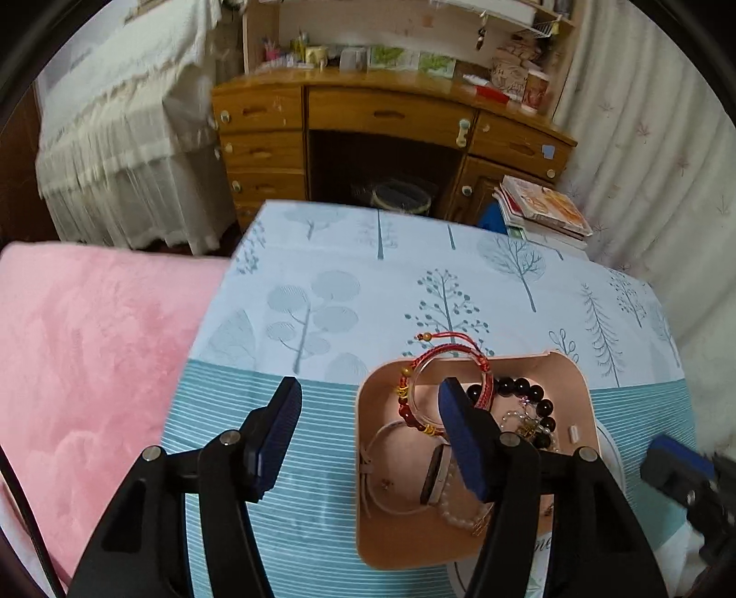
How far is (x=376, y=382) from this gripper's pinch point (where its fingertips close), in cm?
4.6

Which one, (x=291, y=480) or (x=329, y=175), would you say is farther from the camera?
(x=329, y=175)

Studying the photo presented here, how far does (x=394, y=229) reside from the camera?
308 mm

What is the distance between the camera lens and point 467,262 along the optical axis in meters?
0.289

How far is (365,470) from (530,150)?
36.48 inches

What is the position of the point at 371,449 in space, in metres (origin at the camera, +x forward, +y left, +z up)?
(0.175, -0.004, -0.092)

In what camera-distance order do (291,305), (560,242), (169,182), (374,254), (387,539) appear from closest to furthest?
(387,539)
(291,305)
(374,254)
(560,242)
(169,182)

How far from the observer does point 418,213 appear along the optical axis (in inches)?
41.21

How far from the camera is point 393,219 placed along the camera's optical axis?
0.318 meters

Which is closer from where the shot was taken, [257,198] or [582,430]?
[582,430]

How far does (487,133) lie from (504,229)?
0.308m

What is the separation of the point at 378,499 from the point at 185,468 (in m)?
0.138

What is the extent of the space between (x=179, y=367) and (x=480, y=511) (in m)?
0.381

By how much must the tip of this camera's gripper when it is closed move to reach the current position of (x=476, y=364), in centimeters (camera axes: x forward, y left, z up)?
(4.7, -7.4, 0.0)

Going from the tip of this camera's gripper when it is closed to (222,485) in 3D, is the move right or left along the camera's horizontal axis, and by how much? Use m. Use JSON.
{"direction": "left", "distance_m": 0.036}

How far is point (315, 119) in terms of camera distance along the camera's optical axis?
0.705m

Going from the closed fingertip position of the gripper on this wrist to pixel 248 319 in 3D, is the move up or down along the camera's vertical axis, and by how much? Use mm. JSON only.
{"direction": "up", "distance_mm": 29}

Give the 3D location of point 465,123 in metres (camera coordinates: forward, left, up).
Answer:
(0.648, -0.287, 0.543)

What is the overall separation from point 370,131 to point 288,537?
2.978 feet

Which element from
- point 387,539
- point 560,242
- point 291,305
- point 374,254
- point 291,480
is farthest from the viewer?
point 560,242

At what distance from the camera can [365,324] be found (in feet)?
0.780

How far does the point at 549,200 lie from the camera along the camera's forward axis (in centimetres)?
60.8

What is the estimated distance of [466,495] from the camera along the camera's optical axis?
6.34 inches

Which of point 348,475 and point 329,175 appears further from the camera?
point 329,175

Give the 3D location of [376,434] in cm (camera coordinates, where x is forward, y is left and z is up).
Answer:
(17.7, -0.7, -8.2)

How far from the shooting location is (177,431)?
171 millimetres

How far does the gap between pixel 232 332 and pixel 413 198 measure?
1.036 meters
